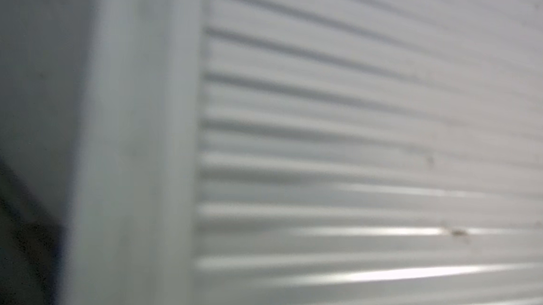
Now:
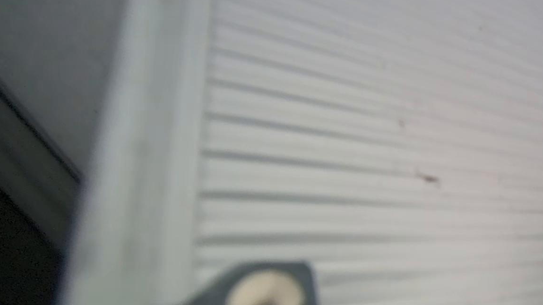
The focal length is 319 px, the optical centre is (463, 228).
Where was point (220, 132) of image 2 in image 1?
moved
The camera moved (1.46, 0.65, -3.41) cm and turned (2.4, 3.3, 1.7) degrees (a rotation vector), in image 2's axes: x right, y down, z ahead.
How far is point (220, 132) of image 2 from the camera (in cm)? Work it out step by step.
Match in image 1: it moved, so can't triangulate
Estimated depth ≈ 4.2 cm
